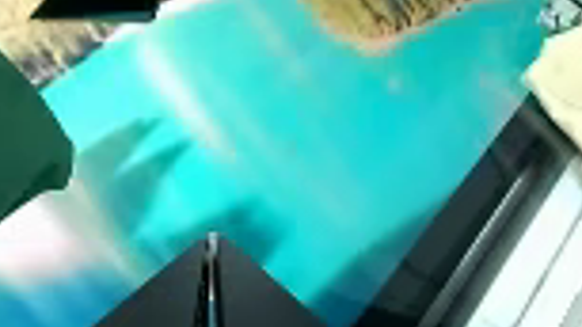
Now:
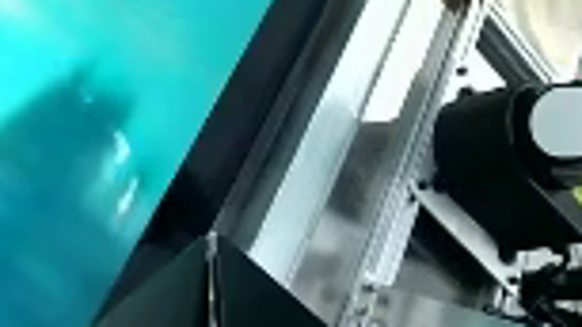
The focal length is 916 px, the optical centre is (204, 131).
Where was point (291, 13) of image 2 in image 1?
[463, 211]
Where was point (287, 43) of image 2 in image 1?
[457, 238]
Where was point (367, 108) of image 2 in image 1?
[527, 313]
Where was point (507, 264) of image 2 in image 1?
out of view
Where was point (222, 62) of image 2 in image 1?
[396, 242]
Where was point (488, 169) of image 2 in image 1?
out of view
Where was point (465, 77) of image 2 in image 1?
out of view
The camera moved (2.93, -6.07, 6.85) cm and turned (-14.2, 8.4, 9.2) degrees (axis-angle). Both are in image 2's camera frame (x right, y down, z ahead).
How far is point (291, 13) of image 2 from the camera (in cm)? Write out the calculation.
Match in image 1: (463, 211)
Lens distortion: small
With the camera's turn undone = (463, 211) rotated by (14.2, -8.4, -9.2) degrees = (316, -47)
Parallax in y = -47 - 13 = -60 px
Pixels from centre = -47 - 131 = -178 px
Depth = (focal length × move down - pixels from centre × move ahead) / parallax = (916 × (-6.07) - (-178) × 6.85) / (-60) = (-5560.12 - (-1219.3)) / (-60) = -4340.82 / (-60) = 72.3 cm
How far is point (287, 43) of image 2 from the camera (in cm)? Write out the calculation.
Match in image 1: (457, 238)
Lens distortion: small
With the camera's turn undone = (457, 238) rotated by (14.2, -8.4, -9.2) degrees = (314, -20)
Parallax in y = -20 - 43 = -63 px
Pixels from centre = -20 - 131 = -151 px
Depth = (focal length × move down - pixels from centre × move ahead) / parallax = (916 × (-6.07) - (-151) × 6.85) / (-63) = (-5560.12 - (-1034.35)) / (-63) = -4525.77 / (-63) = 71.8 cm
